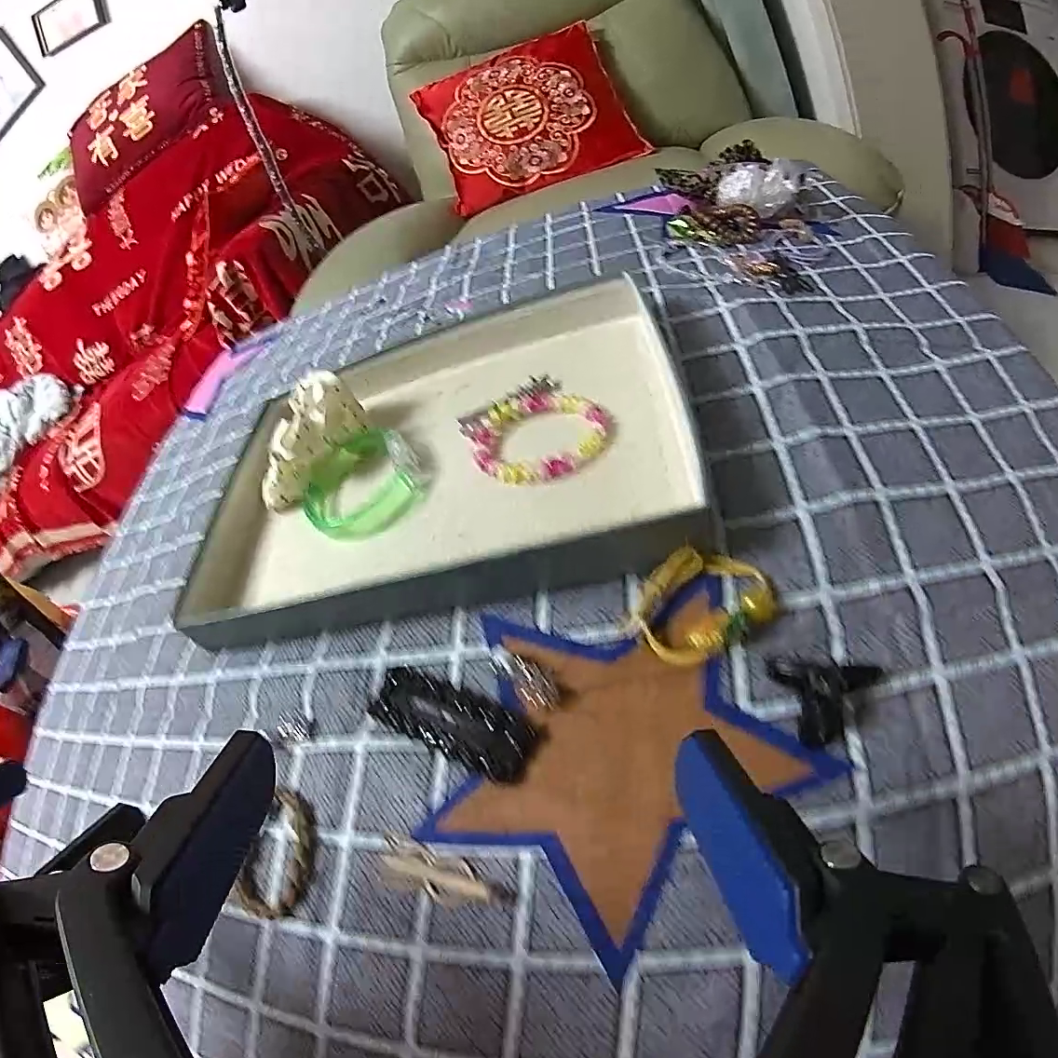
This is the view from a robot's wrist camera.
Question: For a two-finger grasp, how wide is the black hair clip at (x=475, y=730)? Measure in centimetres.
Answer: roughly 2.7 cm

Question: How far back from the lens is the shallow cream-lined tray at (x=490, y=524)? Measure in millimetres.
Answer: Somewhere near 283 mm.

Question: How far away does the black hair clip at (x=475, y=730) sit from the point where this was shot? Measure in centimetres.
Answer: About 22.1 cm.

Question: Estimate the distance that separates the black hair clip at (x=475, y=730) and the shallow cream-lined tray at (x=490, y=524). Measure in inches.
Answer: Straight line: 4.2 in.

